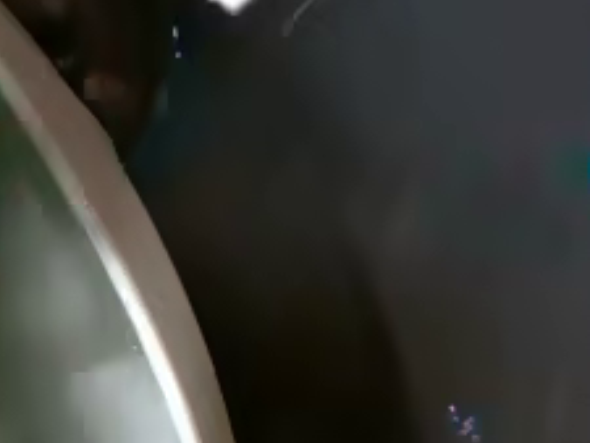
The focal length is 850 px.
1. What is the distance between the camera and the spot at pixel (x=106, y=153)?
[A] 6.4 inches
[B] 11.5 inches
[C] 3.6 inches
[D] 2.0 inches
C
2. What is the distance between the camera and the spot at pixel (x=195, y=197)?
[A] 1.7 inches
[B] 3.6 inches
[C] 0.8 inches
B
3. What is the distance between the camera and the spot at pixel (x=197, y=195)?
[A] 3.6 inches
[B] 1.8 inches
A
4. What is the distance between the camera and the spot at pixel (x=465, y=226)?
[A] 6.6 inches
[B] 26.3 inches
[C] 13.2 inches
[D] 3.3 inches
D
